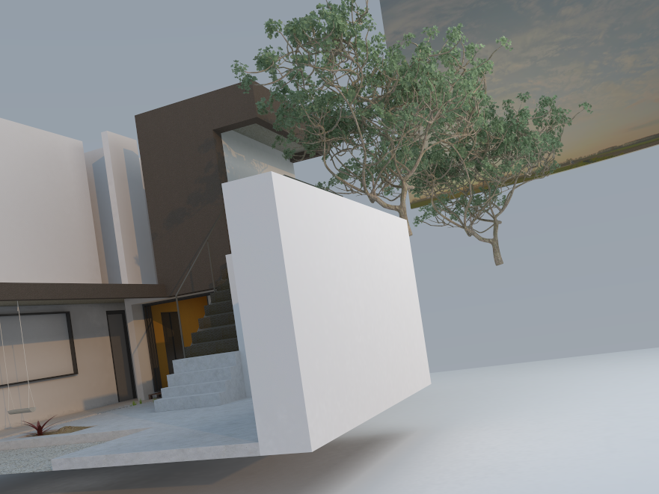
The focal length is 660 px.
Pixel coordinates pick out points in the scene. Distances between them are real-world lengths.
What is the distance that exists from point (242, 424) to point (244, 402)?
2444mm

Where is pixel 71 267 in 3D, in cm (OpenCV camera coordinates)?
(-535, 43, 1378)

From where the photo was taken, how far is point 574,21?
21096 mm

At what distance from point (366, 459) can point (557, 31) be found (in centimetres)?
1787

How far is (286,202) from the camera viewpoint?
578 cm

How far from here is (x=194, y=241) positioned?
13.1 metres

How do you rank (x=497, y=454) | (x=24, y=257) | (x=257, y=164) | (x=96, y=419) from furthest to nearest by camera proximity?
(x=257, y=164) → (x=24, y=257) → (x=96, y=419) → (x=497, y=454)

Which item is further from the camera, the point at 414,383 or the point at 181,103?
the point at 181,103

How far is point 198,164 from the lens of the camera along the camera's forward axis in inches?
519

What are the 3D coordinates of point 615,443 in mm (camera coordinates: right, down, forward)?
(3001, 2053, 6716)

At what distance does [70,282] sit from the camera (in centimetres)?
1367

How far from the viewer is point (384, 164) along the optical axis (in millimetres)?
12019

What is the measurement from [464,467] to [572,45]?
1789cm

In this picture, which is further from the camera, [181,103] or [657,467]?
[181,103]

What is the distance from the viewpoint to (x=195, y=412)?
8.83m

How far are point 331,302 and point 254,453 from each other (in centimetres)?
161

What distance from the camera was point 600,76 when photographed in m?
20.5

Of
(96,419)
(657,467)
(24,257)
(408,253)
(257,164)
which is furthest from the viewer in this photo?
(257,164)

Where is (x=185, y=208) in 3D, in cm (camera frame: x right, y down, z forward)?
(-284, -76, 1324)

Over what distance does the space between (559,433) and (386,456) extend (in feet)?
6.79

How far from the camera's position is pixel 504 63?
2258 centimetres

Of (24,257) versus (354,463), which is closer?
(354,463)

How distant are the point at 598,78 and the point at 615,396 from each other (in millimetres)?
13721
